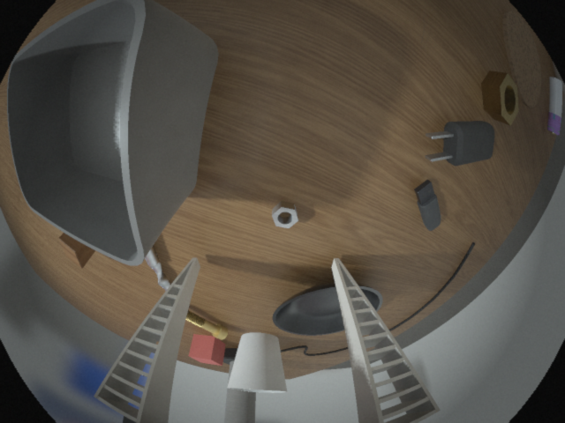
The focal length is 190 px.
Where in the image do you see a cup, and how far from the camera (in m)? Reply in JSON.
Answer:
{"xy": [258, 365], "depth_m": 0.170}

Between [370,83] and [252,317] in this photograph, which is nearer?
[370,83]

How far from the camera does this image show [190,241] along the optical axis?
0.123 meters

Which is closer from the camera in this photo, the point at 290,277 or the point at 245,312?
the point at 290,277

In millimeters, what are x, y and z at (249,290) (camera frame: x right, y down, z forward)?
(-28, 68, 154)

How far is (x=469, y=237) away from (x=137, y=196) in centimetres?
24.8

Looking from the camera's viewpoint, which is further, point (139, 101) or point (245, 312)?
point (245, 312)

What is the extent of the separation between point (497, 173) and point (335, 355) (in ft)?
1.311

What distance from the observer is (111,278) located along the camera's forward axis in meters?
0.164

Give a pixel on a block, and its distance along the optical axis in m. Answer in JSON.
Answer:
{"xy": [76, 250], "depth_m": 0.100}

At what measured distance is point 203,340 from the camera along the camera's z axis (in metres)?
0.225

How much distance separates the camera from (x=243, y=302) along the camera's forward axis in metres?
0.167

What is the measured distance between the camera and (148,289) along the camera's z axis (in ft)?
0.544

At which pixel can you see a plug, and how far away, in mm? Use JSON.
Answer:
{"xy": [428, 205], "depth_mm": 97}

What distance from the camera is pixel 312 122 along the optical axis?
0.271 ft

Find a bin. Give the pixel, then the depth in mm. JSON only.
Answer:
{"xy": [147, 122], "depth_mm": 38}

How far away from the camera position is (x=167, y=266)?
0.460 ft

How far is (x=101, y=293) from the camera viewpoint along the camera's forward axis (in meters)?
0.196

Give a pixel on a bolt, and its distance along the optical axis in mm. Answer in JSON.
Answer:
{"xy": [216, 330], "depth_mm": 188}

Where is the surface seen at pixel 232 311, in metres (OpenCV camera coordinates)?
(-0.052, 0.105, 0.179)

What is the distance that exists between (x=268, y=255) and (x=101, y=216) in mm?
107

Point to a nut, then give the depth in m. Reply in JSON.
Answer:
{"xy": [284, 219], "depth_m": 0.110}

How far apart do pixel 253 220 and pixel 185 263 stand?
0.073m
